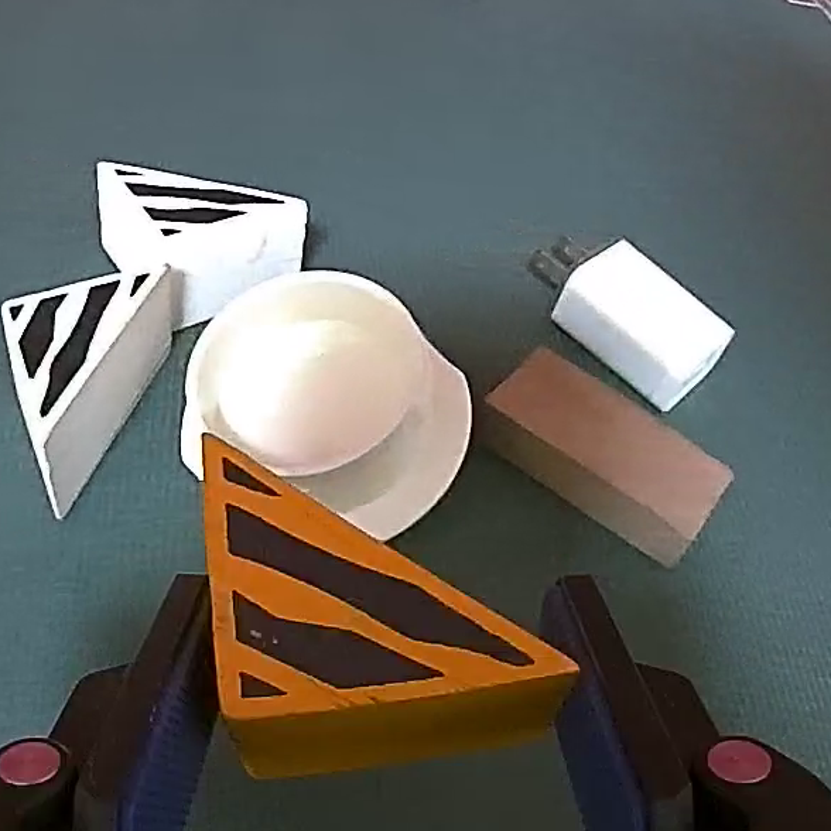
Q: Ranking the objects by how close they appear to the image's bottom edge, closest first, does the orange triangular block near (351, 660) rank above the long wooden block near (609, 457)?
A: Yes.
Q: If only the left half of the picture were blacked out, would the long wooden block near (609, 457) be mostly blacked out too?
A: No.
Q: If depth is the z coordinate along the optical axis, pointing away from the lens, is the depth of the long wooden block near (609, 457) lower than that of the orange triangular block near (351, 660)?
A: No.
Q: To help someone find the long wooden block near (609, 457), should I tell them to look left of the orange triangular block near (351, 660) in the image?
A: No.
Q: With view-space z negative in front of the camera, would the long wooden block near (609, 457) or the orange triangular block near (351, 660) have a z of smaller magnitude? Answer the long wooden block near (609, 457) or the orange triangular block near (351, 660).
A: The orange triangular block.
